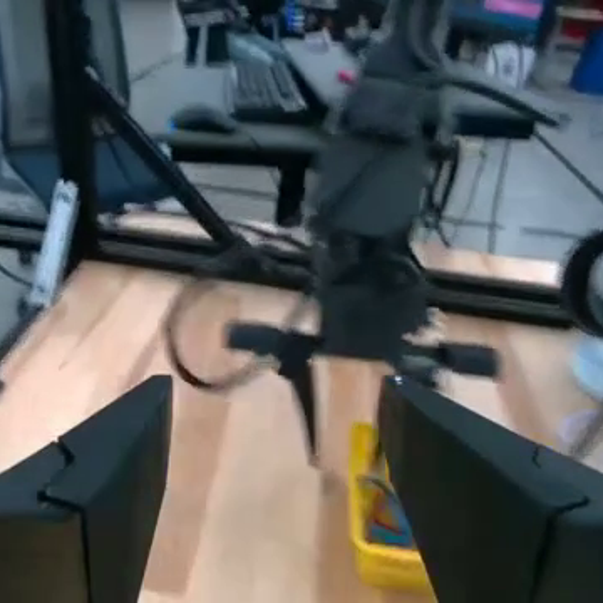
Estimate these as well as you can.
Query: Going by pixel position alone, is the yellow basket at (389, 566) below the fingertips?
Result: Yes.
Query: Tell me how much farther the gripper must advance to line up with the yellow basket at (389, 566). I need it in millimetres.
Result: Along the tool axis, the yellow basket at (389, 566) sits beyond the tool tip by 168 millimetres.
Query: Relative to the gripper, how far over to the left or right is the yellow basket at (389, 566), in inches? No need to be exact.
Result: The TCP must translate sideways to align with the yellow basket at (389, 566), by 4 inches to the right.
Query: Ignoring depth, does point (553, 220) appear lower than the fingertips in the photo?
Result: No.
